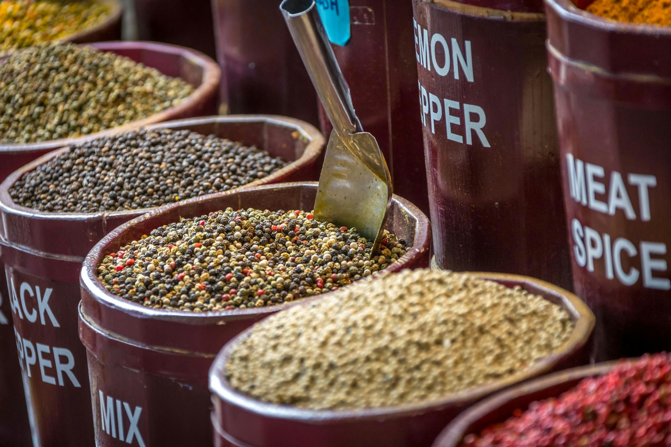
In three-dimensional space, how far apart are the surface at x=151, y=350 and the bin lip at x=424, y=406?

26.1 centimetres.

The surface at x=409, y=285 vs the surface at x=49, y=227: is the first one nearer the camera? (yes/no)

Yes.

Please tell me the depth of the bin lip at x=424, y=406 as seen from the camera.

80.4 centimetres.

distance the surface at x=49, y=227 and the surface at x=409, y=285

42.9 centimetres.

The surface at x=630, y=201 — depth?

86.8 centimetres.

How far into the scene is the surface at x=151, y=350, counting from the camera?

98.2 centimetres.

